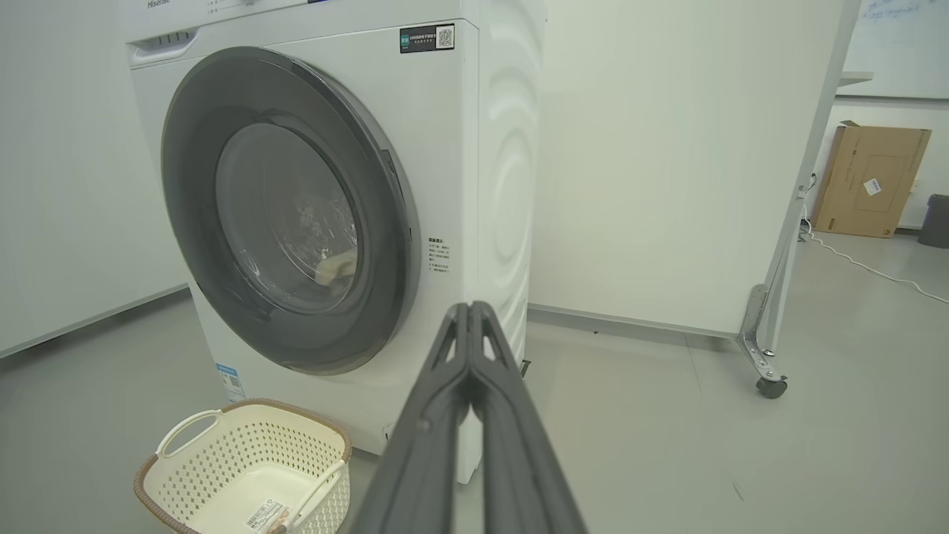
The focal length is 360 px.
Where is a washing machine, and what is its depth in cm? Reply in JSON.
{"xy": [337, 112], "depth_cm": 43.6}
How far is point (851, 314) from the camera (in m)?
1.389
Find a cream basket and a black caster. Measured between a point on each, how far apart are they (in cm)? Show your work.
Cream basket: at (255, 479), depth ≈ 69.8 cm
Black caster: at (772, 390), depth ≈ 92.4 cm
Offset in the image plane ≈ 121.1 cm
Depth offset = 92.4 - 69.8 = 22.6 cm
Total distance = sqrt(offset in the image plane^2 + depth offset^2) = sqrt(121.1^2 + 22.6^2) = 123.2 cm
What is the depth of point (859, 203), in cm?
251.2
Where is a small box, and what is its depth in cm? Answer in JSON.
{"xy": [875, 158], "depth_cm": 238.1}
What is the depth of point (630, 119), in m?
0.945
